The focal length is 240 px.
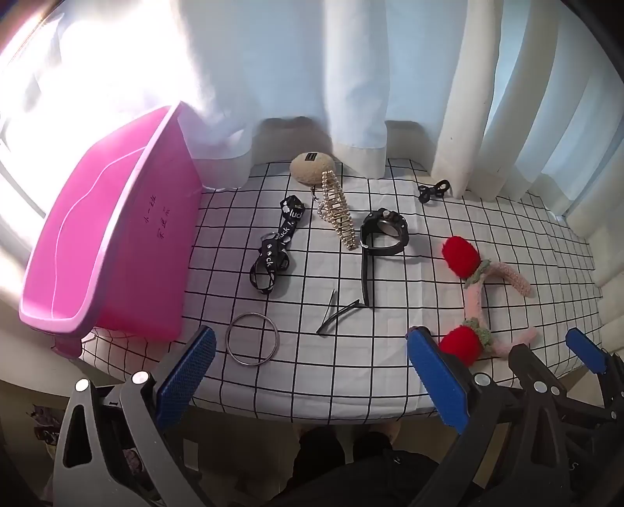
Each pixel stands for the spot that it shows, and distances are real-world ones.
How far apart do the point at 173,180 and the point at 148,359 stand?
0.268 meters

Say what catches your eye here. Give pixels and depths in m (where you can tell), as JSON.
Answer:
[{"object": "black watch", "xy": [380, 241]}, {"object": "pink bin", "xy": [109, 249], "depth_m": 0.147}, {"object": "checked tablecloth", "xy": [390, 350], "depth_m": 0.273}, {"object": "beige fuzzy clip", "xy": [311, 166], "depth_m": 0.367}, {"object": "silver bangle", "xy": [252, 339]}, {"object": "black bow tie", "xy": [433, 191]}]

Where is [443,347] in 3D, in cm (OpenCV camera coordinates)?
(16.3, 10.6, 24.8)

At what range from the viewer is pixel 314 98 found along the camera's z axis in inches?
12.87

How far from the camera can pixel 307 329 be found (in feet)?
0.962

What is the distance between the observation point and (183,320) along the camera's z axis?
30.6 centimetres

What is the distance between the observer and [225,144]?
333 millimetres

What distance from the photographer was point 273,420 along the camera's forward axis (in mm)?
258

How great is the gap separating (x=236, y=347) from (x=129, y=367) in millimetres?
205

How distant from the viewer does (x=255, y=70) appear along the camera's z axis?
27.7 cm

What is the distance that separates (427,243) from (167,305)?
379mm

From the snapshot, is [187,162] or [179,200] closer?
[179,200]

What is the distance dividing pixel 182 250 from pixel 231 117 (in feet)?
0.690

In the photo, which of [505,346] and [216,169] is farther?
[216,169]

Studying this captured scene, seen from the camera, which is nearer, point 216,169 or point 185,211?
point 185,211

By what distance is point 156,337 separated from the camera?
0.247 m

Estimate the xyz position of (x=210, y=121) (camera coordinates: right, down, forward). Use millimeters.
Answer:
(-151, -208, 291)

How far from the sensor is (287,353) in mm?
281
